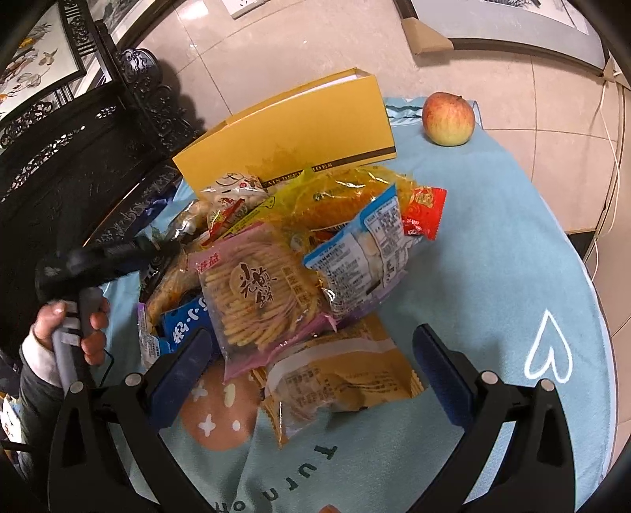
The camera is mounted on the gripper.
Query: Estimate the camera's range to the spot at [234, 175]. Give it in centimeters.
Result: 28.6
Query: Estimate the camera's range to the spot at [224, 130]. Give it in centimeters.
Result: 28.3
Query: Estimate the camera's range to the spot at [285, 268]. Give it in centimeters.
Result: 15.5
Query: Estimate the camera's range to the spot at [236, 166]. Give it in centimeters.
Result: 32.7
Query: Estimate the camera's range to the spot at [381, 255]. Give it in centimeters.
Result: 14.0
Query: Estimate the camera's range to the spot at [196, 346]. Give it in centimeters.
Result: 8.8
